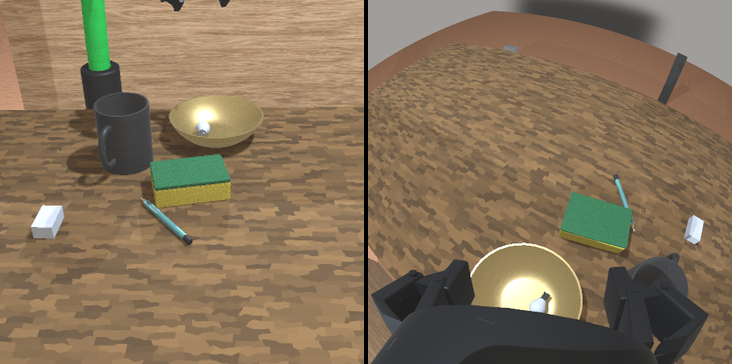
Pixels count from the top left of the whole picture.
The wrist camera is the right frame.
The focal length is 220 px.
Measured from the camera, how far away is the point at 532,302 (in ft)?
0.91

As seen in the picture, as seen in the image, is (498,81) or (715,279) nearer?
(715,279)

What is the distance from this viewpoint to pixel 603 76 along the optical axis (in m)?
2.29

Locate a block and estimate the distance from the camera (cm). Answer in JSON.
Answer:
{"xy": [694, 230], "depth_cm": 35.5}

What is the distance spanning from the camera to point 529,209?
390 mm

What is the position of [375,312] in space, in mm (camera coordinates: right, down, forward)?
(-651, 478, 503)

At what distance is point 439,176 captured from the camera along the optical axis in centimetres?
42.0

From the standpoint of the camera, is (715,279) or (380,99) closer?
(715,279)

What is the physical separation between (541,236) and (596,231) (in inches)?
3.72

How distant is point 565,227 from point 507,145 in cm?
23.9

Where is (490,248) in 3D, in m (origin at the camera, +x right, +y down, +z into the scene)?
(-0.102, 0.114, 0.345)

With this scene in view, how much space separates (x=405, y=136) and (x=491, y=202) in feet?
1.10

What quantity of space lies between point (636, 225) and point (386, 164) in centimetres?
59.1

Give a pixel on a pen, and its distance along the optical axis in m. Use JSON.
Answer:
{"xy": [623, 196], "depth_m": 0.404}

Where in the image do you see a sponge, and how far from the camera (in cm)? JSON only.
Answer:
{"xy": [596, 223], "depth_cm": 34.0}

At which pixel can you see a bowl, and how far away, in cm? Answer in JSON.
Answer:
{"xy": [526, 280], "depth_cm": 31.6}

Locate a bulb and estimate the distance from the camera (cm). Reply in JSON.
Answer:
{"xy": [539, 303], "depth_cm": 27.6}

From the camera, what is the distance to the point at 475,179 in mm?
421

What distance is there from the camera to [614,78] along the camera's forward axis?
228.3 centimetres

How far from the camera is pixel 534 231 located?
0.37 metres

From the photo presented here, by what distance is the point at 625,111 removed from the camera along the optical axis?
57.3cm
